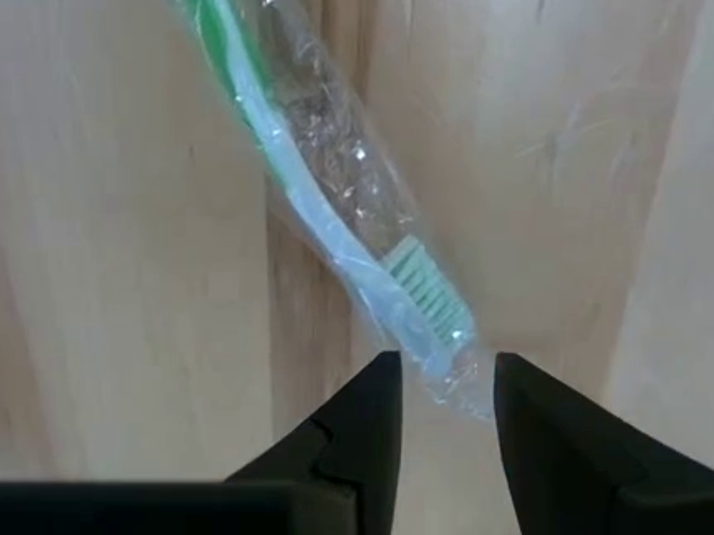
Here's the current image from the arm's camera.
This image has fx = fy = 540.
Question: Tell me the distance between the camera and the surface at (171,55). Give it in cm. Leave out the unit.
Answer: 10.4

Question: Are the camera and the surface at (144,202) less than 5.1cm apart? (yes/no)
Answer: no

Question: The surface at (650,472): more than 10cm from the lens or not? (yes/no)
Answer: no

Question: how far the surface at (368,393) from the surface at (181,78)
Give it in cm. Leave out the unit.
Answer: 6.9

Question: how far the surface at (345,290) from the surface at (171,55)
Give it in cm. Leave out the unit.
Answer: 5.8

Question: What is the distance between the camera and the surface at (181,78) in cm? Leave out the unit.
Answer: 10.5

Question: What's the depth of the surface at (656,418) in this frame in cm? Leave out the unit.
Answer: 14.2

